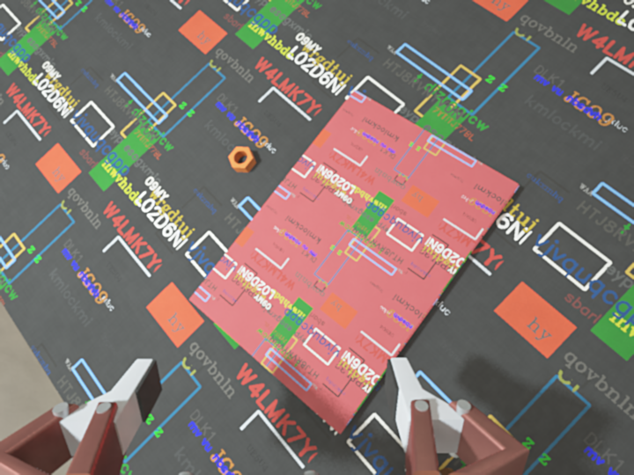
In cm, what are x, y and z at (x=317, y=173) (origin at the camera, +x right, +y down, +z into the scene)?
(0.0, -4.4, 24.5)

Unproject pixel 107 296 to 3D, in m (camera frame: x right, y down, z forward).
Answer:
(-0.152, 0.043, 0.261)

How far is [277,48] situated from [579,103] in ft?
0.718

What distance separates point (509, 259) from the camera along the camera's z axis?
223mm

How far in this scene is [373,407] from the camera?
0.710 feet

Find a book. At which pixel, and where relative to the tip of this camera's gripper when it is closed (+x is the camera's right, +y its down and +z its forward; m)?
(351,254), offset (0.041, -0.049, 0.073)

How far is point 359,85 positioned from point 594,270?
195 mm

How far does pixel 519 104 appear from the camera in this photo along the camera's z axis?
0.243m

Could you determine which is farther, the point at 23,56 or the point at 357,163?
the point at 23,56

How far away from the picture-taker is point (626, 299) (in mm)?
208

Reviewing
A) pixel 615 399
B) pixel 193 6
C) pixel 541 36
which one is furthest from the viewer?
pixel 193 6

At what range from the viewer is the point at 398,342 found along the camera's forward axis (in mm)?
213

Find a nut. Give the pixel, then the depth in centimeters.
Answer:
(238, 156), 26.5 centimeters

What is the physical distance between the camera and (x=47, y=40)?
0.326 meters

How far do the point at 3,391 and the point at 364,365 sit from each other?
63.9 centimetres

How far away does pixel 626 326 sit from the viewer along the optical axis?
8.06 inches

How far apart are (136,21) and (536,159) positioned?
341mm

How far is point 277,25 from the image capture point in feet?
0.949
